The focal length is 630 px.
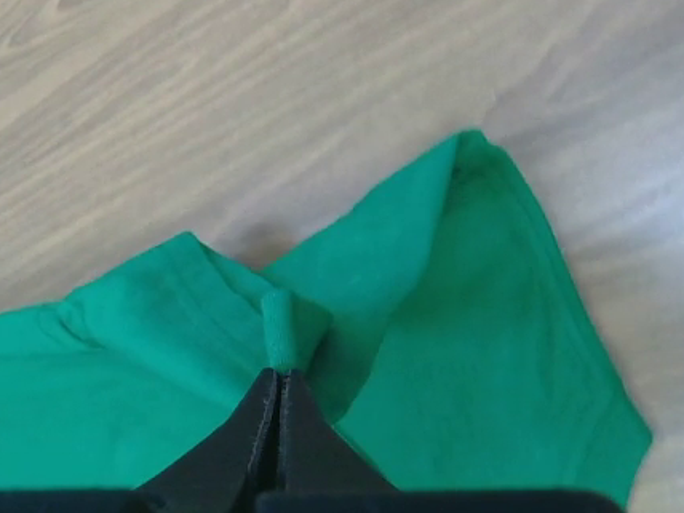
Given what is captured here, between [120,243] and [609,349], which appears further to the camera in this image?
[120,243]

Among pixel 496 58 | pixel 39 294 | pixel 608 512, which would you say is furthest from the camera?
pixel 39 294

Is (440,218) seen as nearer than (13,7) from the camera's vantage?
Yes

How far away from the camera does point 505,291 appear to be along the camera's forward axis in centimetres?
26.8

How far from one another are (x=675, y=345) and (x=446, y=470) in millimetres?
107

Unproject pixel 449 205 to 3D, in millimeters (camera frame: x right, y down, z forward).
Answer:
(46, -22, 275)

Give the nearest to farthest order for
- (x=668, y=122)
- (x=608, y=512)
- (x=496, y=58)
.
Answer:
(x=608, y=512)
(x=668, y=122)
(x=496, y=58)

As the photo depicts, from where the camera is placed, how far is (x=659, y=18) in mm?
251

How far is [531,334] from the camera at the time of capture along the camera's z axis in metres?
0.27

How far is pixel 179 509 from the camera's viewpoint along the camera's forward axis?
0.227 ft

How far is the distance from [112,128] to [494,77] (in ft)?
0.69

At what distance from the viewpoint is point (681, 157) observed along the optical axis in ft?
0.81

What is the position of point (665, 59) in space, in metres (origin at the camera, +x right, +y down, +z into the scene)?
(0.123, -0.074, 0.250)

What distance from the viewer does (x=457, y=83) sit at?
0.28 metres

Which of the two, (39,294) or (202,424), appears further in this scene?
(39,294)

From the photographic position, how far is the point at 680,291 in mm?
246

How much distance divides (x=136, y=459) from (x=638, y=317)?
0.27 meters

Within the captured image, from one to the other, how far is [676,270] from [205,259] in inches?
7.68

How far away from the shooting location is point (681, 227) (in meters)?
0.25

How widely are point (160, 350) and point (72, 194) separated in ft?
0.46

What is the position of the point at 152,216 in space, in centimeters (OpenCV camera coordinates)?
(-10.4, -2.2, 34.3)

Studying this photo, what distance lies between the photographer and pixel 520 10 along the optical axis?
0.888 ft

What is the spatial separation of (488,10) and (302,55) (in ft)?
0.29
